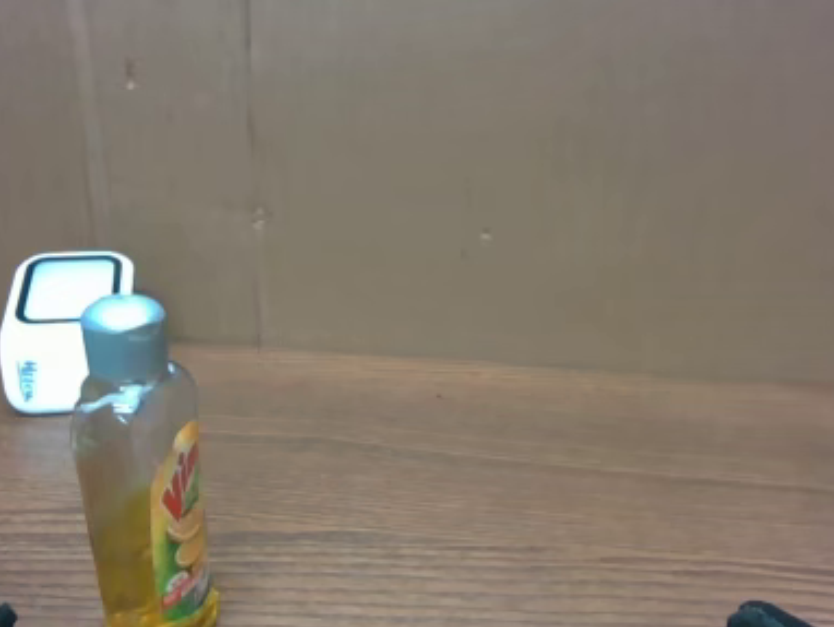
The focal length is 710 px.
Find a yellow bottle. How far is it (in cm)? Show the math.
Location: (136, 435)
Endpoints: (81, 490), (198, 477)
Span in pixels = √((198 - 81)² + (490 - 477)²) = 118 px
Physical span ≈ 4.7 cm
Depth = focal length × physical span / span in pixels = 710 × 4.7 / 118 = 28.3 cm
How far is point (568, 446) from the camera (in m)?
0.506
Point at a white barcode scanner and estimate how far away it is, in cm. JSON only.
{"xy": [64, 280], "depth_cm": 54.7}
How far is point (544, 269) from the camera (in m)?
0.592
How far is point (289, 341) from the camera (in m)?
0.648
